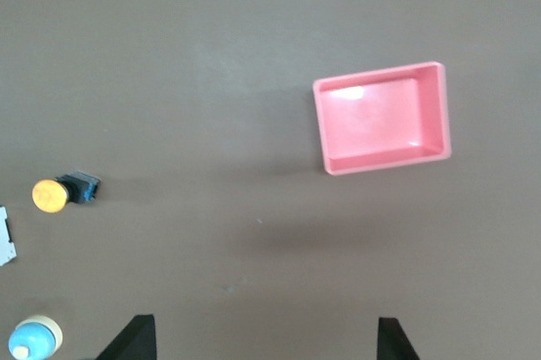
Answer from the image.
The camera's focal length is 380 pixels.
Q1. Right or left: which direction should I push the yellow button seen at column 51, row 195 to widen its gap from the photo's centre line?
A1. left

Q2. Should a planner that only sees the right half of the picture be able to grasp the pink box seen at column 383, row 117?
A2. yes

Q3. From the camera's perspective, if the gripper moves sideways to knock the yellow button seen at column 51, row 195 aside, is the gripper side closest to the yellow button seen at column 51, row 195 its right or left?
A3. left

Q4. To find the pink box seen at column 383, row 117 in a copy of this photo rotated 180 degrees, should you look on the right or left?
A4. left

